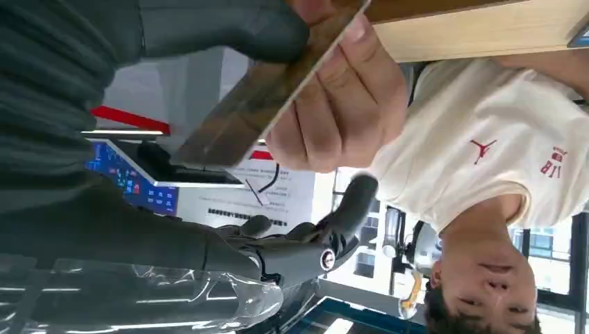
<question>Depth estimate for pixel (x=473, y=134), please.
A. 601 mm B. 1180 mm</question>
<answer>A. 601 mm</answer>
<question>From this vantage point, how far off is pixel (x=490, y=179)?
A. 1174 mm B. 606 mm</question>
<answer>B. 606 mm</answer>
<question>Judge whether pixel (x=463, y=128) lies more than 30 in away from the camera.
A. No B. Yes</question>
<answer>A. No</answer>
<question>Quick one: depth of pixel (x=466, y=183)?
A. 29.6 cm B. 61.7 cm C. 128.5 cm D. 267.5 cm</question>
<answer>B. 61.7 cm</answer>
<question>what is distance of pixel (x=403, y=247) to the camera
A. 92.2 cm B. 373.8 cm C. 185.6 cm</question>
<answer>C. 185.6 cm</answer>
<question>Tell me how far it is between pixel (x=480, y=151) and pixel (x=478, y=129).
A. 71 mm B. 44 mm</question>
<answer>B. 44 mm</answer>
